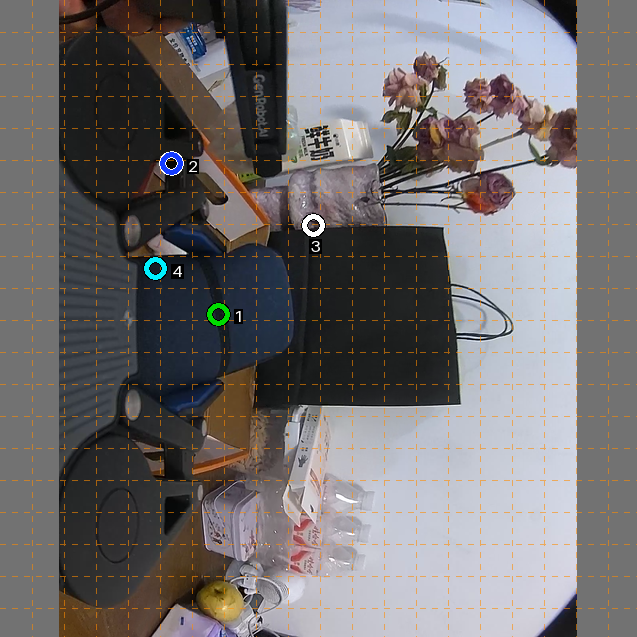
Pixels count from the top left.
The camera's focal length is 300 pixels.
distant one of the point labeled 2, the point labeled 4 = The point labeled 4
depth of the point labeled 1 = 12.2 centimetres
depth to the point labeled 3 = 44.6 centimetres
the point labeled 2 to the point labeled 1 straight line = 6.4 centimetres
